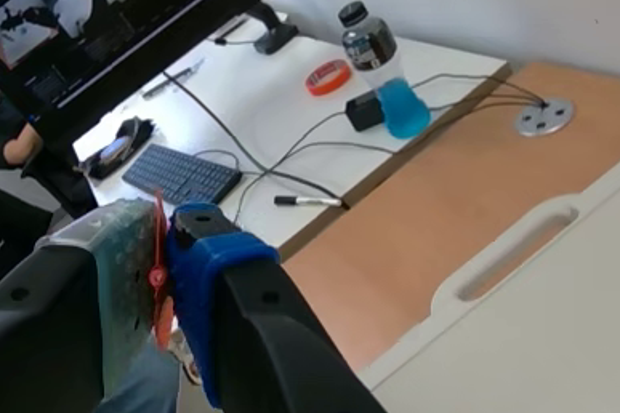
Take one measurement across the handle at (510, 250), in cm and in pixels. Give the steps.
Real span ≈ 13.2 cm
Opposite edges: (433, 313), (577, 197)
Span in pixels = √((577 − 433)² + (313 − 197)²) = 185 px
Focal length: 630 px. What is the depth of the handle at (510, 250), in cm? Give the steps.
Depth = focal length × real span ÷ span in pixels = 630 × 13.2 ÷ 185 = 45.0 cm
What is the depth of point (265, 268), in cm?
10.2
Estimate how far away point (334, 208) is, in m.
0.957
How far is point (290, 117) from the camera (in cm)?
123.5
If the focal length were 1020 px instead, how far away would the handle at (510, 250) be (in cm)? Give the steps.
Depth = focal length × real span ÷ span in pixels = 1020 × 13.2 ÷ 185 = 72.8 cm
